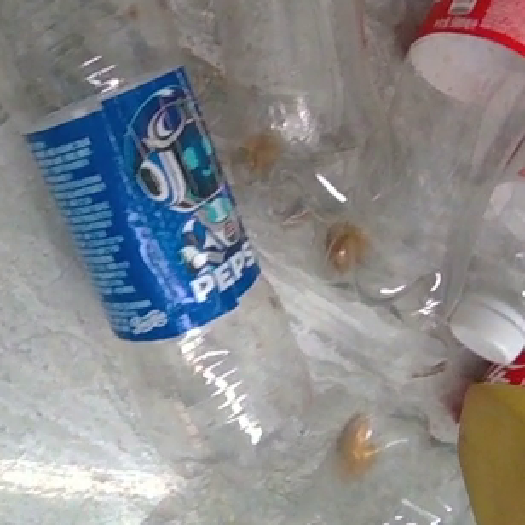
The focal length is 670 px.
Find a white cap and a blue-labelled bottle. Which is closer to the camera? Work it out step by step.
White cap: at (484, 323), depth: about 30.1 cm
Blue-labelled bottle: at (79, 55), depth: about 20.4 cm
Comparison: 20.4 < 30.1
Answer: blue-labelled bottle
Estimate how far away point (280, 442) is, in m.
0.302
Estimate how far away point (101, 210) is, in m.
0.207
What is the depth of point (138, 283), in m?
0.211
